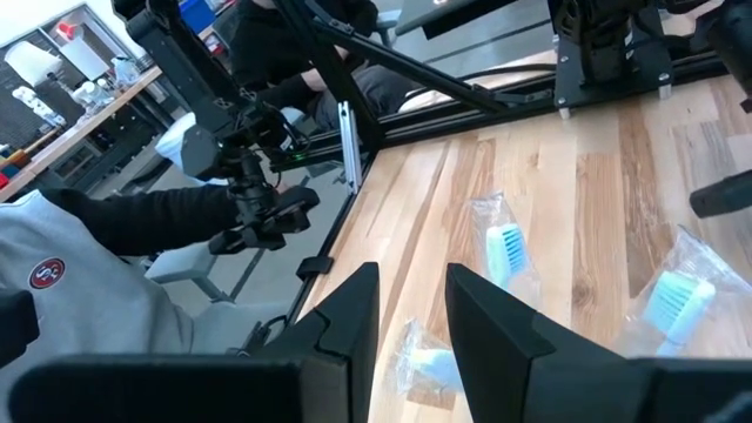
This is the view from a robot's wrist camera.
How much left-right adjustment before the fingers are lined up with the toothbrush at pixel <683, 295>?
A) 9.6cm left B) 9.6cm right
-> B) 9.6cm right
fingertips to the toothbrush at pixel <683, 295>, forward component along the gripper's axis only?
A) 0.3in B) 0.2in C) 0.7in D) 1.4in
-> C) 0.7in
